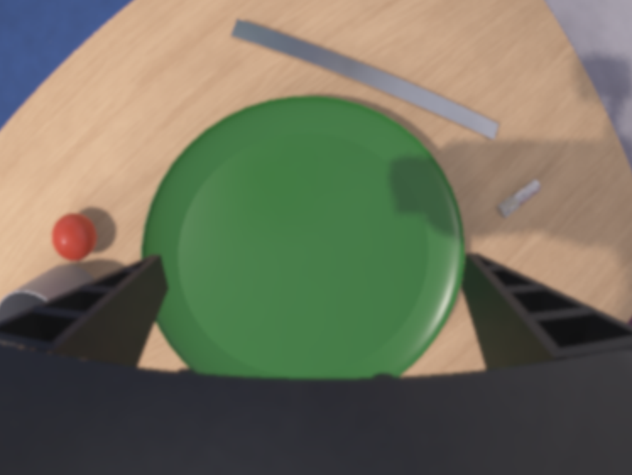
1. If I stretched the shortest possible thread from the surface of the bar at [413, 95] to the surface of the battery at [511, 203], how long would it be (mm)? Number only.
58
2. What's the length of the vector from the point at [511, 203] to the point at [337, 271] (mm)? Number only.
175
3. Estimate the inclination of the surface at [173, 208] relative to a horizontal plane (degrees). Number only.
24
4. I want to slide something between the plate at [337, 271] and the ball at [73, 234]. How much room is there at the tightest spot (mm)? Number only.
41
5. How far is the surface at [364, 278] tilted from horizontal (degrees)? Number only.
0
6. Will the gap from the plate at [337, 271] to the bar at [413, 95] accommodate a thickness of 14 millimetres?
yep
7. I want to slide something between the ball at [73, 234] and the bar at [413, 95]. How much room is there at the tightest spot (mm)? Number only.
187
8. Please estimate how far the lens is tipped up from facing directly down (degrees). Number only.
15
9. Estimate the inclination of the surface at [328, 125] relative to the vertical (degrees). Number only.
69
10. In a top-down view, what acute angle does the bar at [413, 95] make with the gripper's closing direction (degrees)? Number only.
20
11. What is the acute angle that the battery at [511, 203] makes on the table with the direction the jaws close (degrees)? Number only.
31
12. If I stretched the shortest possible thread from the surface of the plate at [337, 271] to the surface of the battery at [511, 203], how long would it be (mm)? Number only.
48
